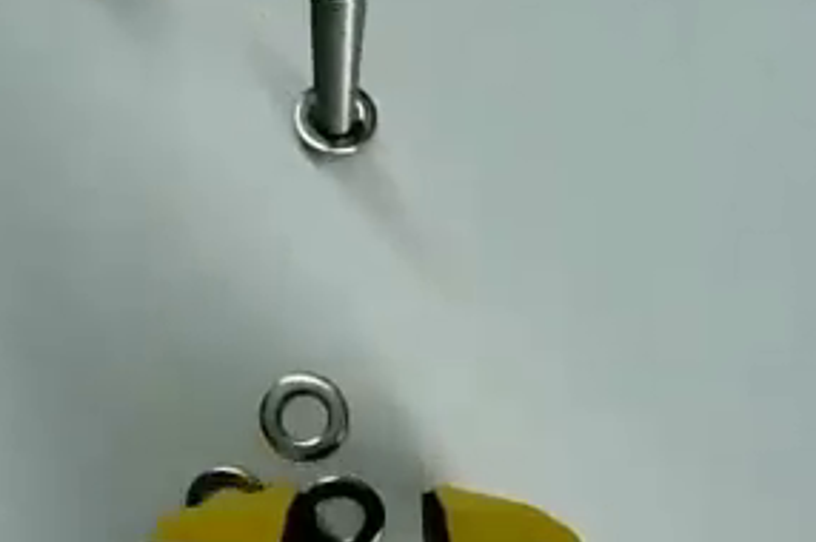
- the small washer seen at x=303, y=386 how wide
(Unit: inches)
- 0.7 inches
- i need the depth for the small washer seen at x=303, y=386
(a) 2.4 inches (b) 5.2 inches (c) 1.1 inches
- b
